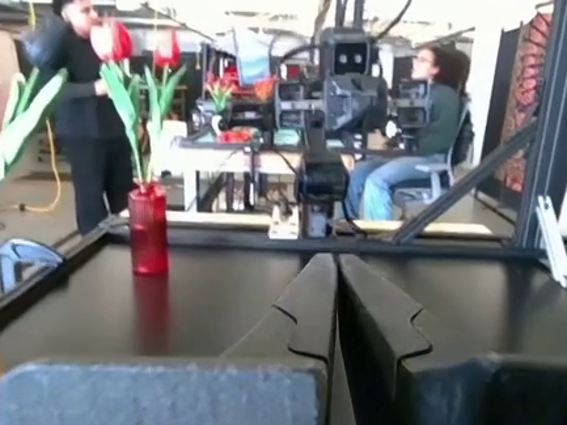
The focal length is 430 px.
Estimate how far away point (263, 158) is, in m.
1.725
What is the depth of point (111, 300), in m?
0.528
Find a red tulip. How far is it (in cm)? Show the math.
Pixel: (109, 34)
Opposite edges: (105, 23), (118, 60)
Apparent size = √((118 − 105)² + (60 − 23)²) = 39 px
Physical size ≈ 4.6 cm
Depth = focal length × physical size ÷ apparent size = 430 × 4.6 ÷ 39 = 50.7 cm
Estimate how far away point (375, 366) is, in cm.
7.2
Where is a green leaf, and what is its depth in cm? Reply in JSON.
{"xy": [11, 141], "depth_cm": 32.8}
